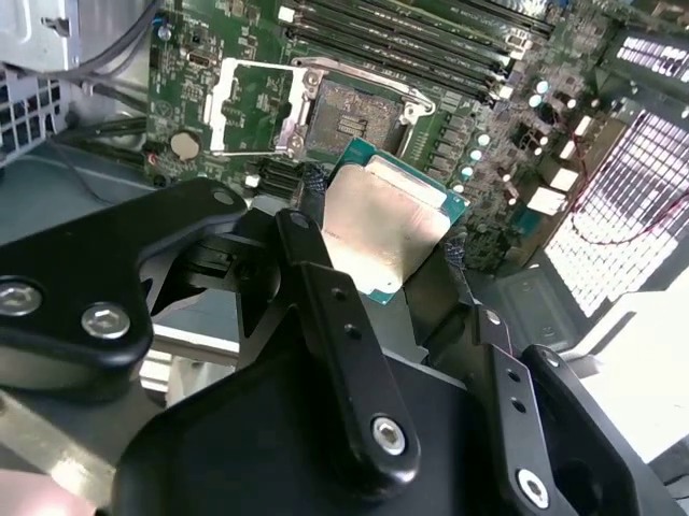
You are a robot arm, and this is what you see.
Estimate the true distance between the spot at pixel [298, 321] and the spot at pixel [510, 116].
=> around 10.7 in
How far away from the viewer does the spot at pixel [241, 285] sit?
=> around 4.2 in
Tell me the distance from the viewpoint to the spot at pixel [334, 174].
=> around 5.5 in
farther from camera: the spot at pixel [187, 335] than the spot at pixel [448, 95]? Reply YES or NO.
=> NO
